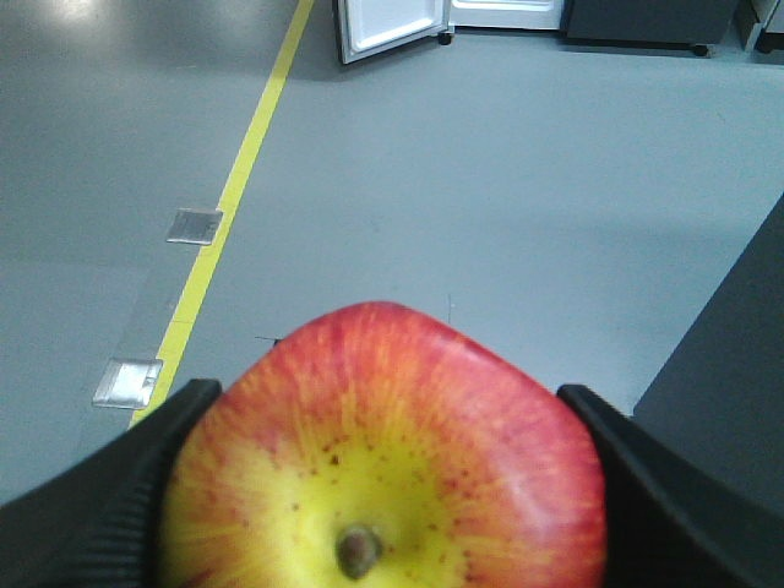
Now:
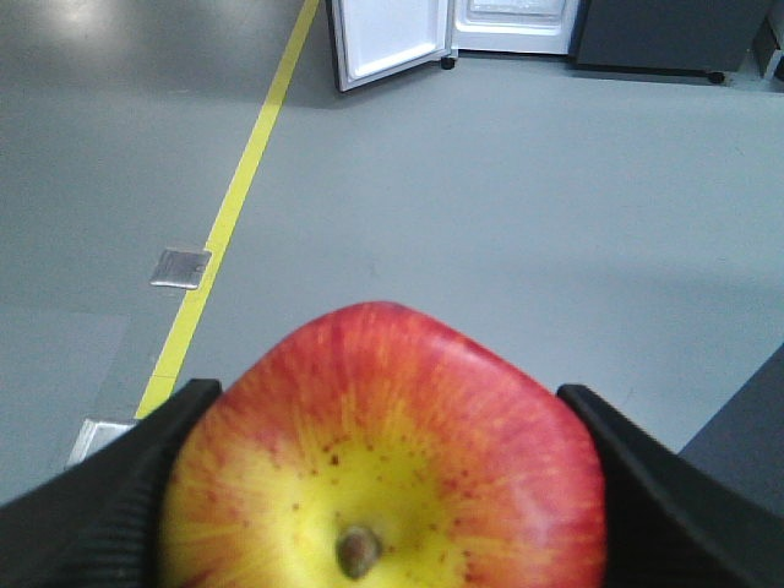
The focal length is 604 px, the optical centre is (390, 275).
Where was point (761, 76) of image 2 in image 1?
[742, 48]
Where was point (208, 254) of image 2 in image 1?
[220, 213]
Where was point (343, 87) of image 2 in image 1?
[346, 60]
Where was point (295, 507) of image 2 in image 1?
moved
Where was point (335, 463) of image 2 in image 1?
moved
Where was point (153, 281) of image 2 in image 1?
[169, 238]
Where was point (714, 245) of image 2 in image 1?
[697, 201]
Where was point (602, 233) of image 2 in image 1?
[592, 191]
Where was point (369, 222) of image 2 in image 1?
[372, 183]
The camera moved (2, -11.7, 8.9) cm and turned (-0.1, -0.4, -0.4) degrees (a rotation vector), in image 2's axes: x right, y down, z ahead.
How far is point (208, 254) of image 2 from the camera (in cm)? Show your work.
Match in image 1: (220, 213)
Lens distortion: small
Without the rotation = (220, 213) rotated by (0.1, 0.4, 0.4) degrees = (225, 211)
Disparity in y = 211 - 254 = -43 px
Pixels from centre = 211 - 275 = -64 px
Depth = (focal length * move down - pixels from centre * move ahead) / disparity = (604 * (-11.7) - (-64) * 8.9) / (-43) = (-7066.8 - (-569.6)) / (-43) = -6497.2 / (-43) = 151.1 cm
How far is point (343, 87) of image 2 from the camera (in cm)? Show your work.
Match in image 1: (346, 60)
Lens distortion: small
Without the rotation = (346, 60) rotated by (0.1, 0.4, 0.4) degrees = (352, 59)
Disparity in y = 59 - 87 = -28 px
Pixels from centre = 59 - 275 = -216 px
Depth = (focal length * move down - pixels from centre * move ahead) / disparity = (604 * (-11.7) - (-216) * 8.9) / (-28) = (-7066.8 - (-1922.4)) / (-28) = -5144.4 / (-28) = 183.7 cm
